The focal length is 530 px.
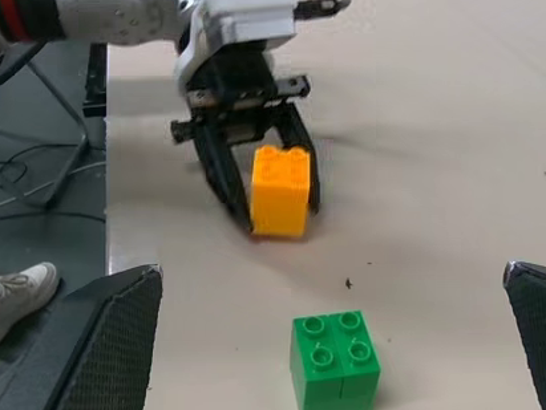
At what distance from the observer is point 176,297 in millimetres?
270

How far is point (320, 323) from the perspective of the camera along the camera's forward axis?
21.3cm

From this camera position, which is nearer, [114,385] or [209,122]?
[114,385]

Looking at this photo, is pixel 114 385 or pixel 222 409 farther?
pixel 222 409

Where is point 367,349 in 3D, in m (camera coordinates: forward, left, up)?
(0.203, -0.037, -0.057)

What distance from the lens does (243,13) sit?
26.7 cm

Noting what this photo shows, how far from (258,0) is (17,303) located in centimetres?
112.0

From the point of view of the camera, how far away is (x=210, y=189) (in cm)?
34.1

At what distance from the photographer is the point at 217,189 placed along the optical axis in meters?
0.310

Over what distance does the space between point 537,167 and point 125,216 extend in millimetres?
274

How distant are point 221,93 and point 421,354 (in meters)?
0.175

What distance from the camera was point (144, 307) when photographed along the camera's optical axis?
89 mm

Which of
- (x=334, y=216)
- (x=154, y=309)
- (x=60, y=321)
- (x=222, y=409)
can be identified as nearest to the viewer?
(x=60, y=321)

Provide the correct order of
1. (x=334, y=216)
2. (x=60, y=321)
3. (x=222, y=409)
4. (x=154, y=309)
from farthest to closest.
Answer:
(x=334, y=216) → (x=222, y=409) → (x=154, y=309) → (x=60, y=321)

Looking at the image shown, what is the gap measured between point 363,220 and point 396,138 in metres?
0.096

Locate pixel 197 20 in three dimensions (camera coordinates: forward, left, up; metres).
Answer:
(0.284, 0.040, 0.099)

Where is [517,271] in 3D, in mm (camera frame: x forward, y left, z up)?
(94, -45, -12)

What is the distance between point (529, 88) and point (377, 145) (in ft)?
0.556

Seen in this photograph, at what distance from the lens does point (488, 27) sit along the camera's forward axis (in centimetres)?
54.6

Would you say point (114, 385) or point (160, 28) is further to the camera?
point (160, 28)

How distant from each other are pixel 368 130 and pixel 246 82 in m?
0.126

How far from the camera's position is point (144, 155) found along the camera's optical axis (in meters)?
0.373

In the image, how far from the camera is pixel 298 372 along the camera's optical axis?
21.7 centimetres
